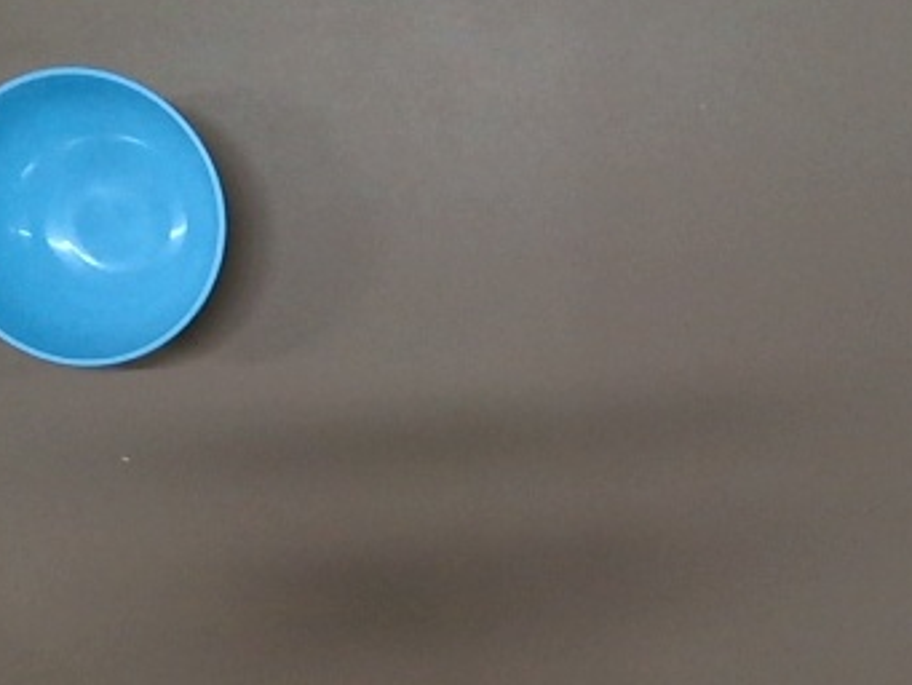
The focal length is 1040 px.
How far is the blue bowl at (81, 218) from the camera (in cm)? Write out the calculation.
True size: about 13.6 cm
Edge pixels: (78, 68), (78, 365)
Size in the image = 365 - 68 = 297 px
Depth = focal length * true size / size in the image = 1040 * 13.6 / 297 = 47.6 cm
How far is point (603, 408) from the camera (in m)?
0.537
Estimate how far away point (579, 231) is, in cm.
52.2
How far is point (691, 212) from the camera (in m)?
0.519
